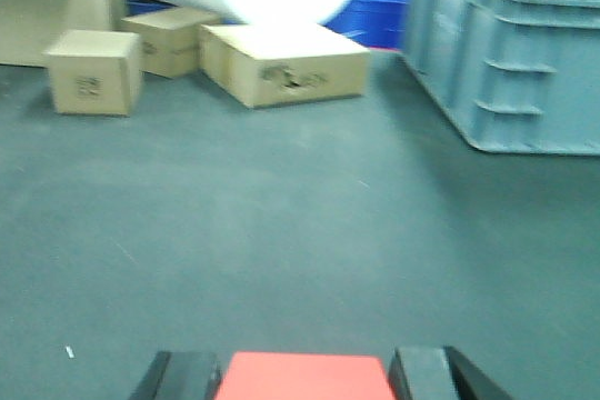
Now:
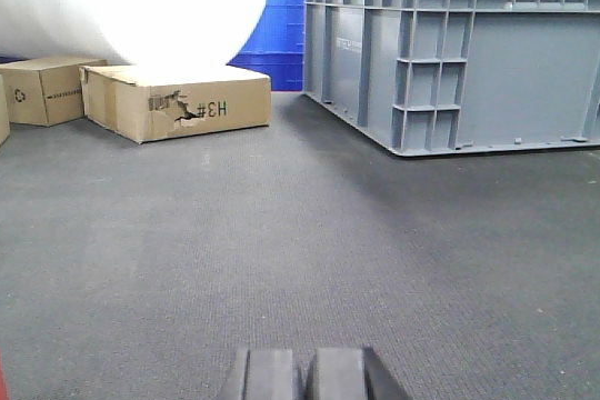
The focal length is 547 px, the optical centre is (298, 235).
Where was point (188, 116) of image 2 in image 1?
[292, 85]
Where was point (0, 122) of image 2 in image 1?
[137, 80]
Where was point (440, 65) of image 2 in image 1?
[525, 72]
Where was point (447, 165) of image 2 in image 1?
[521, 164]
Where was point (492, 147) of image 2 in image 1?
[570, 149]
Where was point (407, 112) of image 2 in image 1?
[489, 111]
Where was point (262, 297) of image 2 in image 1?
[342, 284]
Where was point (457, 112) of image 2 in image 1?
[538, 116]
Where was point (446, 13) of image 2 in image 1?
[542, 28]
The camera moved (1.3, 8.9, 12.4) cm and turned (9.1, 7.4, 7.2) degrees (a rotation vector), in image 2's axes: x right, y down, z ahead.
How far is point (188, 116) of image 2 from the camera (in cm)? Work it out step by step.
In image 1: (292, 85)
Lens distortion: small
Corrected for the turn = (292, 85) rotated by (-9.1, -7.4, -7.2) degrees = (209, 180)
Shift in y = 180 - 116 = 64 px
Pixels from centre = 180 - 235 = -55 px
Depth = (focal length × move down - pixels from centre × move ahead) / shift = (547 × 8.9 - (-55) × 12.4) / 64 = (4868.3 - (-682)) / 64 = 5550.3 / 64 = 86.7 cm
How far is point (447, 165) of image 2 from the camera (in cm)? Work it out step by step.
In image 1: (521, 164)
Lens distortion: small
Corrected for the turn = (521, 164) rotated by (-9.1, -7.4, -7.2) degrees = (436, 231)
Shift in y = 231 - 165 = 66 px
Pixels from centre = 231 - 235 = -4 px
Depth = (focal length × move down - pixels from centre × move ahead) / shift = (547 × 8.9 - (-4) × 12.4) / 66 = (4868.3 - (-49.6)) / 66 = 4917.9 / 66 = 74.5 cm
